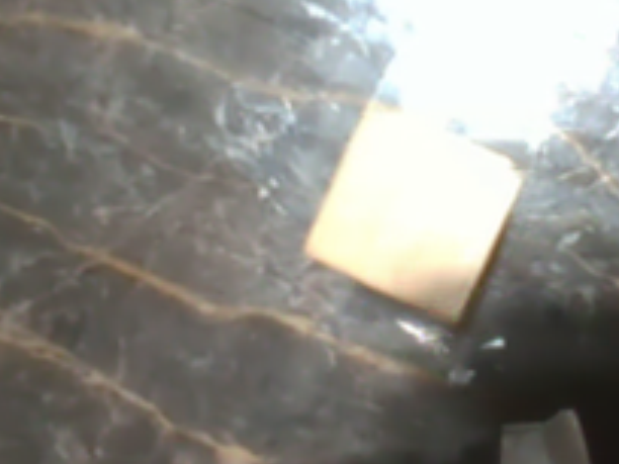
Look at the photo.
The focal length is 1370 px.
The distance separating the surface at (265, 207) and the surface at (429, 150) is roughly 29 mm.
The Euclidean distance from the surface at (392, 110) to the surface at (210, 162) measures 32 mm.
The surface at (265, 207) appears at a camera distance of 234 mm.
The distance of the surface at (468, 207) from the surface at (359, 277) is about 22 mm.
